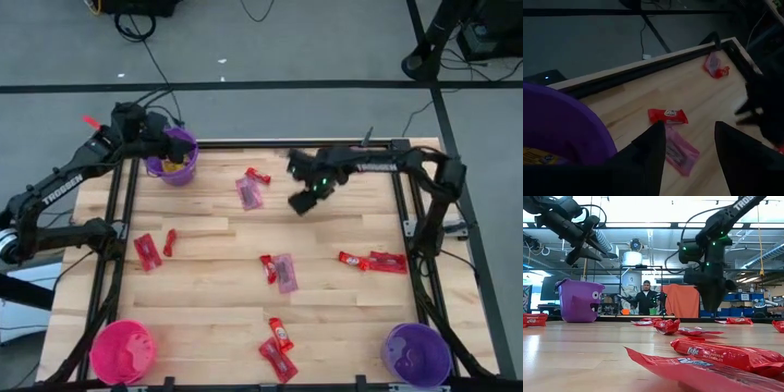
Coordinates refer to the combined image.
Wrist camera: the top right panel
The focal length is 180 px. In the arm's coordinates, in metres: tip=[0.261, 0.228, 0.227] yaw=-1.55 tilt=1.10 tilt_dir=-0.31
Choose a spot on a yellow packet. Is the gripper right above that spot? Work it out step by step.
Yellow packet: at (528, 156)
Spot straight below the gripper: (601, 190)
Gap right in the picture ~ -0.098 m
Gap up in the picture ~ 0.015 m
Picture right, in the arm's axes = (cos(yaw), sin(yaw)) = (cos(-1.55), sin(-1.55)) = (0.021, -1.000)
Picture up, in the arm's axes = (-sin(yaw), cos(yaw)) = (1.000, 0.021)
Move = gap right * picture right + gap up * picture up = -0.098 * (0.021, -1.000) + 0.015 * (1.000, 0.021) = (0.013, 0.098) m
Target = tip + move = (0.261, 0.228) + (0.013, 0.098) = (0.274, 0.326) m
Distance to move = sqrt(0.013**2 + 0.098**2) = 0.099 m
Lined up (within 0.02 m)? 0.099 >= 0.02, so no
